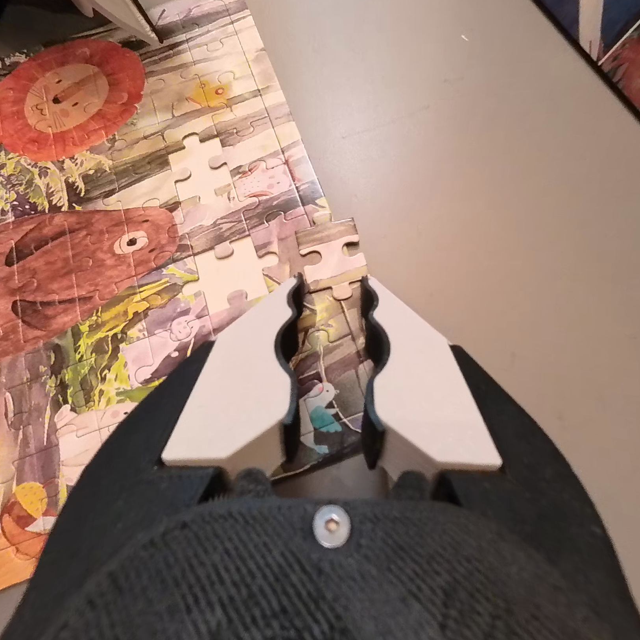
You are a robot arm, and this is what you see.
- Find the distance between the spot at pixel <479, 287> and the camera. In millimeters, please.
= 148
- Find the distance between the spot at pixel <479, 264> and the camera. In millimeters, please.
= 150
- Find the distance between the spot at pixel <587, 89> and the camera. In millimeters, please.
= 162
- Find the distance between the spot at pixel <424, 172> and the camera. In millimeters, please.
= 163
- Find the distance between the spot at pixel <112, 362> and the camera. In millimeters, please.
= 161
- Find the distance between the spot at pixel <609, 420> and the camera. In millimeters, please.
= 131
